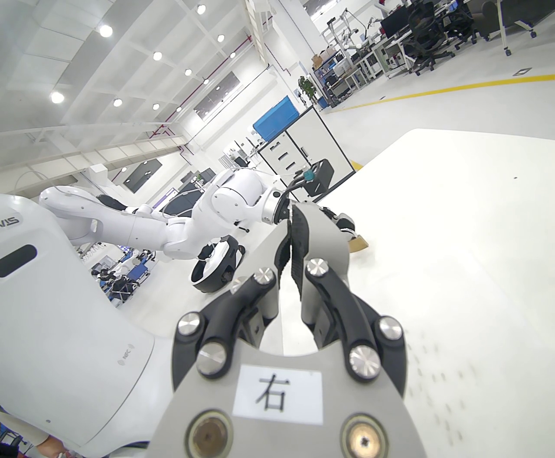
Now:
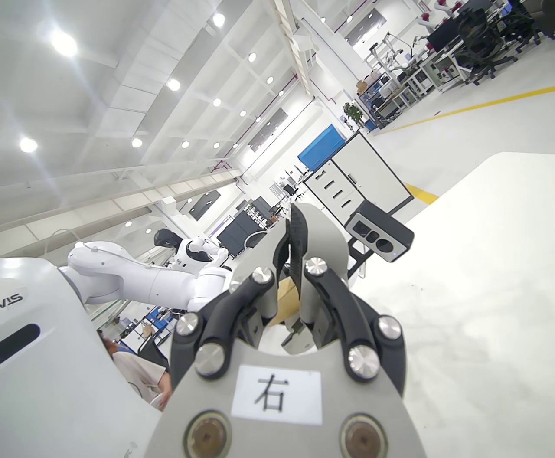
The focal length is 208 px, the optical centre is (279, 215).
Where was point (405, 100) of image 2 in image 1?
[356, 82]
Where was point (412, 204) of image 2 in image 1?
[353, 177]
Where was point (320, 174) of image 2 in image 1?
[275, 145]
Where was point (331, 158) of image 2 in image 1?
[285, 130]
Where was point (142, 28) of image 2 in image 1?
out of view
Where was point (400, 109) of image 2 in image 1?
[351, 90]
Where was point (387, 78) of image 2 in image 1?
[342, 56]
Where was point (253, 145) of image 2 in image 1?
[200, 111]
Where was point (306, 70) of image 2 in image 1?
[261, 33]
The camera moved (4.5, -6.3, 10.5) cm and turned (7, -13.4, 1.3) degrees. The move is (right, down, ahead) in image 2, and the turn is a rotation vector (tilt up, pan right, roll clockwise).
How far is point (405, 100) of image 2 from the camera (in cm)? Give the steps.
Same point in image 1: (356, 82)
Lens distortion: small
With the camera's turn undone = (356, 82) rotated by (-7, 13.4, -1.3) degrees = (406, 100)
Shift in x = 406 − 405 = 1 px, too small to triangulate
Estimated depth ≈ 523.7 cm
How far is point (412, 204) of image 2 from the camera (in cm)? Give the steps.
Same point in image 1: (353, 177)
Lens distortion: small
With the camera's turn undone = (353, 177) rotated by (-7, 13.4, -1.3) degrees = (411, 198)
Shift in y = 198 − 204 = -6 px, too small to triangulate
Estimated depth ≈ 206.8 cm
